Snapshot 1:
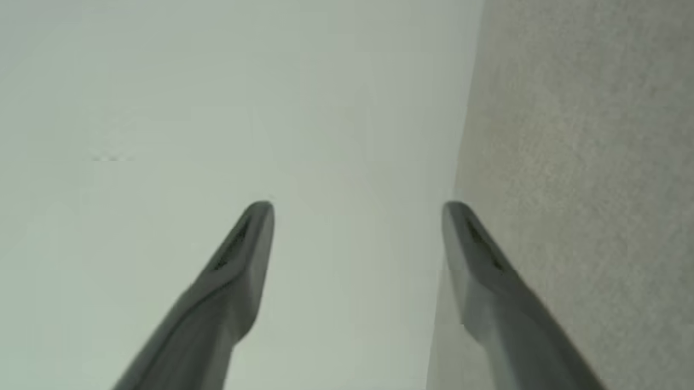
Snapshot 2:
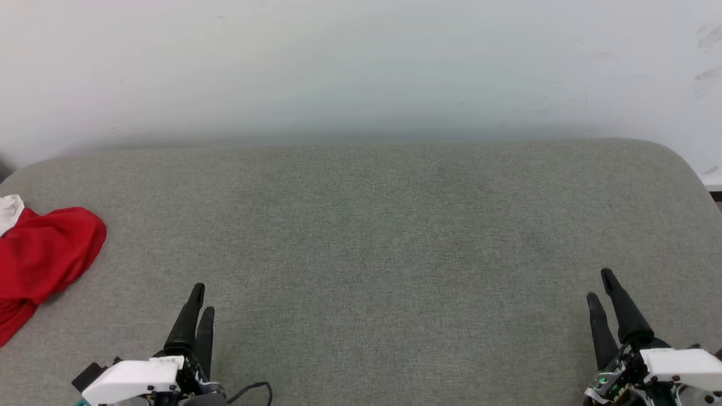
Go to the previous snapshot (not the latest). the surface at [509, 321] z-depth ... 74 millimetres.
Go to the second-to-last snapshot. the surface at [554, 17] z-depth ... 186 millimetres.
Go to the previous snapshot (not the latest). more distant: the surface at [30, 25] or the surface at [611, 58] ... The surface at [30, 25].
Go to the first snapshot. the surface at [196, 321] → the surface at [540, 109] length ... 185 millimetres.
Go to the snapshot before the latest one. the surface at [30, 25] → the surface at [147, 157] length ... 211 millimetres.
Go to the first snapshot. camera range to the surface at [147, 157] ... 597 millimetres.
